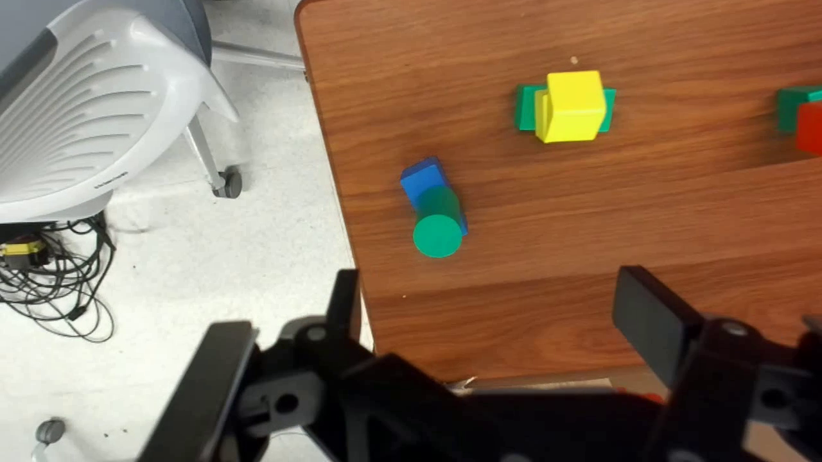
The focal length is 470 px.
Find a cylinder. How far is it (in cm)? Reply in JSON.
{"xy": [437, 222], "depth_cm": 28.0}
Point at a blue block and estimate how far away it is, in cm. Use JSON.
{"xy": [424, 177], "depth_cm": 33.6}
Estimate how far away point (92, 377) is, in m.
1.470
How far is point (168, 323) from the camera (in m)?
1.370
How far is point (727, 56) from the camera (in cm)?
31.7
